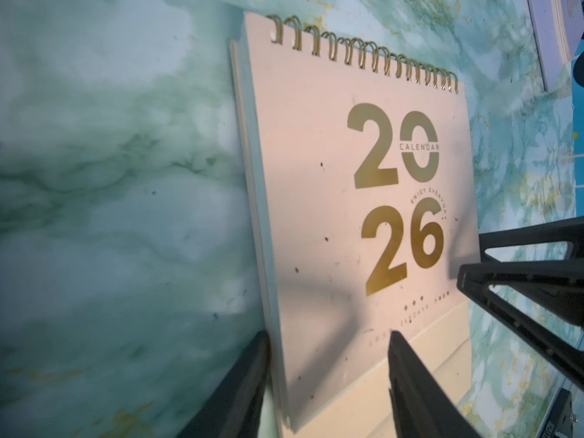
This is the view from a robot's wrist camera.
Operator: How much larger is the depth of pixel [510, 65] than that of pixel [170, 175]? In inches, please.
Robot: Roughly 5.2 inches farther from the camera.
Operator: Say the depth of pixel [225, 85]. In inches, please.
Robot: About 3.6 inches.
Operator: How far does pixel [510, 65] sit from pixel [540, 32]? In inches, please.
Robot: It comes to 4.3 inches.
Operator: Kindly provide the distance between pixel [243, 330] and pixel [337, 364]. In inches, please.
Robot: The distance is about 1.6 inches.
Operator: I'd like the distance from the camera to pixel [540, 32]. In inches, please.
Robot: Roughly 9.9 inches from the viewpoint.
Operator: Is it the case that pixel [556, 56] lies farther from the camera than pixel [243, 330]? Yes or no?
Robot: yes
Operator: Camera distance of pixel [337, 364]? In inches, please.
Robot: It's about 4.1 inches away.
